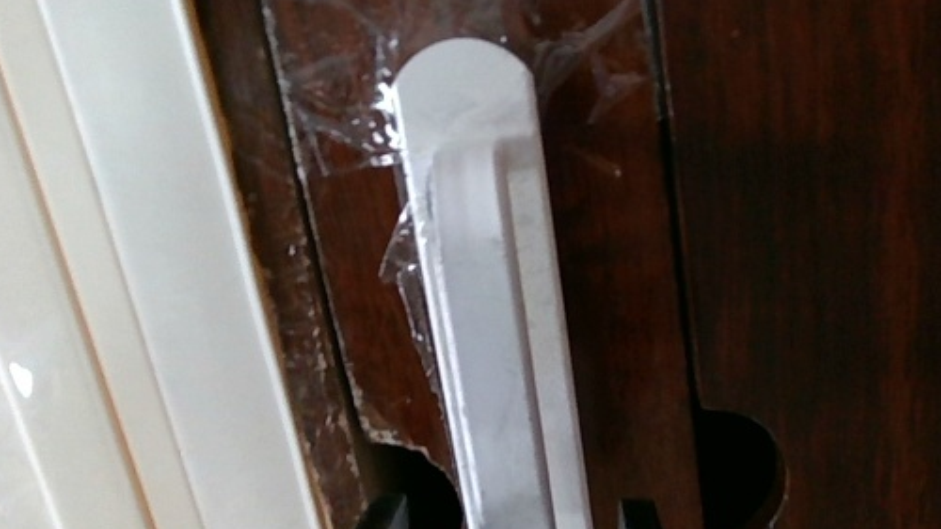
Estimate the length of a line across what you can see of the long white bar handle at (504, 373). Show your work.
Real size ≈ 2.8 cm
Opposite edges: (442, 382), (568, 365)
Apparent size = √((568 − 442)² + (382 − 365)²) = 127 px
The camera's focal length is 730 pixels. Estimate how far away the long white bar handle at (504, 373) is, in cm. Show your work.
Depth = focal length × real size / apparent size = 730 × 2.8 / 127 = 16.1 cm
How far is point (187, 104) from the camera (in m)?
0.152
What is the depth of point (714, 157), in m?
0.162
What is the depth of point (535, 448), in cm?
16.1
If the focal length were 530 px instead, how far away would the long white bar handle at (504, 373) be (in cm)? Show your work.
Depth = focal length × real size / apparent size = 530 × 2.8 / 127 = 11.7 cm
